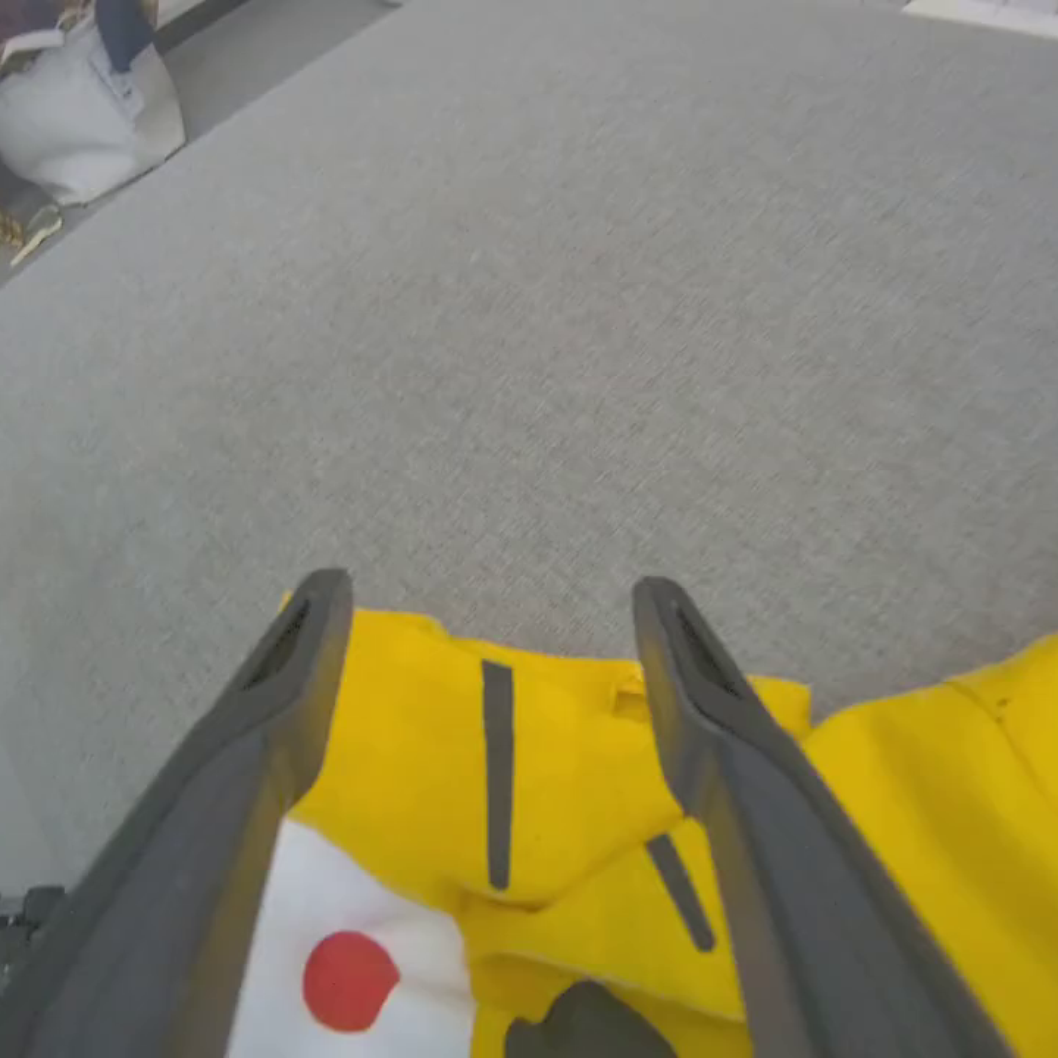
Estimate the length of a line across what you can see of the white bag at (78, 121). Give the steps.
Actual size ~ 33.6 cm
Edge pixels: (12, 170), (162, 62)
Apparent size = sqrt((162 - 12)**2 + (170 - 62)**2) = 185 px
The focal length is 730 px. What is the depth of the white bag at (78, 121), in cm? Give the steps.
Depth = focal length * actual size / apparent size = 730 * 33.6 / 185 = 132.6 cm
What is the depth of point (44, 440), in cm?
31.8
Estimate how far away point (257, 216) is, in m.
0.36
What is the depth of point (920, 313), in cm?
20.7
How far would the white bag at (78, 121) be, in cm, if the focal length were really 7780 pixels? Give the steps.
Depth = focal length * actual size / apparent size = 7780 * 33.6 / 185 = 1413.0 cm
